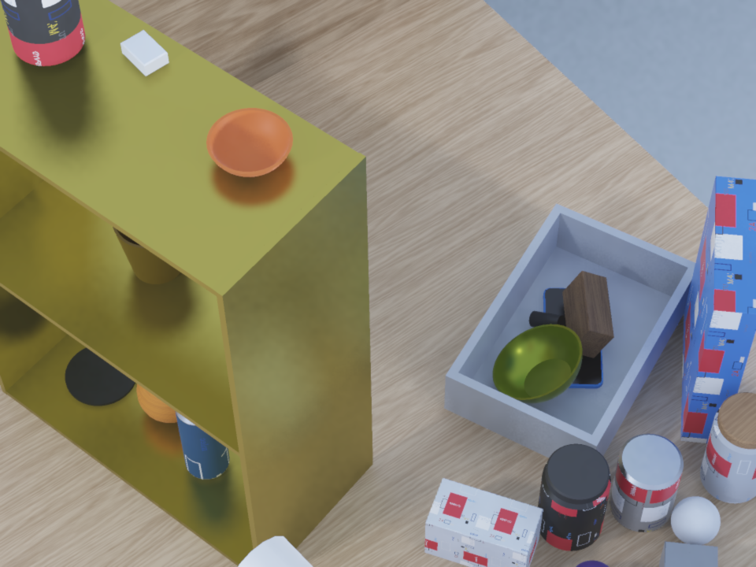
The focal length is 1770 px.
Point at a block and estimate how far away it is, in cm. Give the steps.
Pixel: (144, 53)
Endpoints: (129, 38), (160, 67)
Apparent span = sqrt((160 - 129)^2 + (67 - 38)^2) = 42 px
Real span: about 4.4 cm
Distance = focal length * real span / apparent span = 1770 * 4.4 / 42 = 185.4 cm
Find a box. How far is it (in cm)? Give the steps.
Pixel: (481, 528)
Endpoints: (429, 514), (535, 546)
Apparent span = sqrt((535 - 429)^2 + (546 - 514)^2) = 111 px
Real span: about 12.5 cm
Distance = focal length * real span / apparent span = 1770 * 12.5 / 111 = 199.3 cm
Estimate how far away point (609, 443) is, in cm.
214.9
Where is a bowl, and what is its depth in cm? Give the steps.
Pixel: (539, 364)
Endpoints: (520, 400), (556, 324)
Apparent span = sqrt((556 - 520)^2 + (400 - 324)^2) = 84 px
Real span: about 10.5 cm
Distance = focal length * real span / apparent span = 1770 * 10.5 / 84 = 221.2 cm
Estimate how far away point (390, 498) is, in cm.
211.7
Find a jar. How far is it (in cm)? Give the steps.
Pixel: (574, 497)
Endpoints: (540, 491), (607, 503)
Apparent span = sqrt((607 - 540)^2 + (503 - 491)^2) = 68 px
Real span: about 7.6 cm
Distance = focal length * real span / apparent span = 1770 * 7.6 / 68 = 197.8 cm
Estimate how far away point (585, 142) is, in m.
2.44
